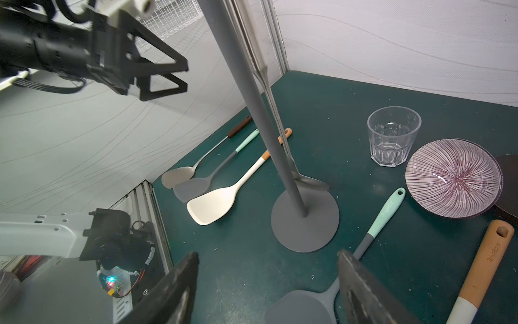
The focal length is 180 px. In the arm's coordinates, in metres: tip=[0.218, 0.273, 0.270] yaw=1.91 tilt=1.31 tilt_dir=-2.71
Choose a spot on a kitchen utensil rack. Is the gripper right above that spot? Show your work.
Kitchen utensil rack: at (308, 232)
Where the gripper would land: below the image
Gap right in the image ≈ 0.001 m
Gap up in the image ≈ 0.134 m
Image right, in the arm's axes = (cos(yaw), sin(yaw)) = (cos(1.91), sin(1.91)) = (-0.333, 0.943)
Image up, in the arm's axes = (-sin(yaw), cos(yaw)) = (-0.943, -0.333)
Move = gap right × image right + gap up × image up = 0.001 × (-0.333, 0.943) + 0.134 × (-0.943, -0.333) = (-0.127, -0.044) m
Goal = tip + move = (0.218, 0.273) + (-0.127, -0.044) = (0.091, 0.229) m
Distance to move = √((-0.127)² + (-0.044)²) = 0.134 m
Lined up (within 0.02 m)? 0.134 ≥ 0.02, so no
